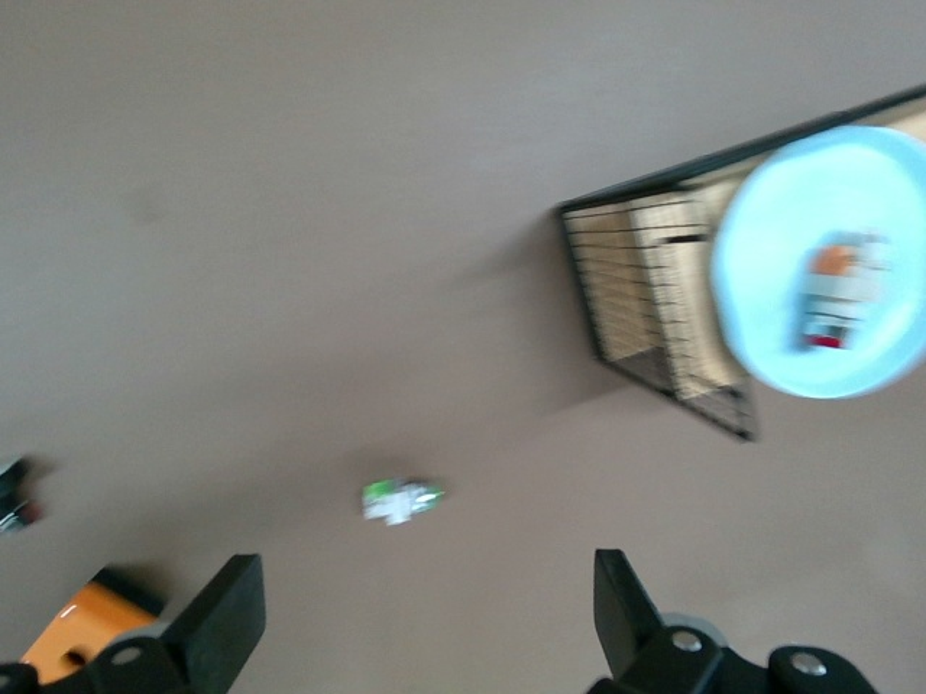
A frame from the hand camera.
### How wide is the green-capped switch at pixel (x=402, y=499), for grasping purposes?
Probably around 3.9 cm.

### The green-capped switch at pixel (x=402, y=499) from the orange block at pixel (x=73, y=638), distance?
Best guess: 30.3 cm.

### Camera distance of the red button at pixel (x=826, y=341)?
Around 39.3 cm.

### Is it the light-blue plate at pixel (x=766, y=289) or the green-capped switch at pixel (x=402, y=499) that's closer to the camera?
The light-blue plate.

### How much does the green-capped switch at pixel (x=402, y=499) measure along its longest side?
That's around 7.2 cm.

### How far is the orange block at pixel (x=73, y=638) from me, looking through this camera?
It's roughly 48.0 cm from the lens.

